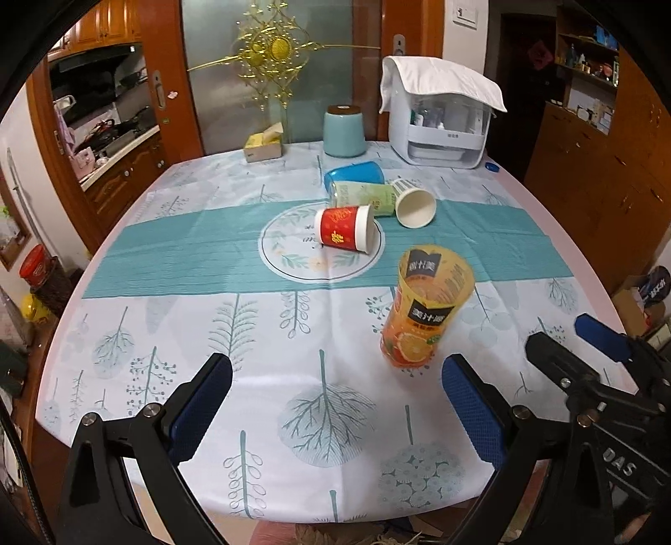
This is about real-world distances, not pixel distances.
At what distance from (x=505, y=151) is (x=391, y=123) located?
86.10 inches

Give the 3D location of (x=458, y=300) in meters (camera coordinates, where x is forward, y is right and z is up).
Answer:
(0.184, 0.096, -0.012)

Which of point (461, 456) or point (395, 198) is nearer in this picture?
point (461, 456)

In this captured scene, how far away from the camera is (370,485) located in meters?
0.18

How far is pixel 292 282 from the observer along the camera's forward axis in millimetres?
347

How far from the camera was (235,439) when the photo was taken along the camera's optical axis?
0.21 metres

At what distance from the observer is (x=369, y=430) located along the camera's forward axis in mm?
221

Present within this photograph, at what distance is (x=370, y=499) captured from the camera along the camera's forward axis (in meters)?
0.17

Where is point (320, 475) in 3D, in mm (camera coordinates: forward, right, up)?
(193, -13, -178)

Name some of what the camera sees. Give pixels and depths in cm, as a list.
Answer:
- orange juice cup (428, 312): 18.8 cm
- green cup (365, 197): 39.7 cm
- white appliance (440, 126): 50.9 cm
- tablecloth (260, 377): 25.9 cm
- pale blue canister (344, 132): 57.0 cm
- white paper cup (413, 206): 40.6 cm

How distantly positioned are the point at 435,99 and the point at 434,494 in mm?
733

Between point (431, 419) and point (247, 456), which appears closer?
point (247, 456)

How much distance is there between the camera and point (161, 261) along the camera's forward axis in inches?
15.07

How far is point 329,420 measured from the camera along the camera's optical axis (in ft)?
0.75

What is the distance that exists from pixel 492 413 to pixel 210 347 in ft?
0.98

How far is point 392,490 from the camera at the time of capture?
0.18 m

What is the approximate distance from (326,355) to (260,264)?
0.570 ft

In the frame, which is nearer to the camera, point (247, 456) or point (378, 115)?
point (247, 456)
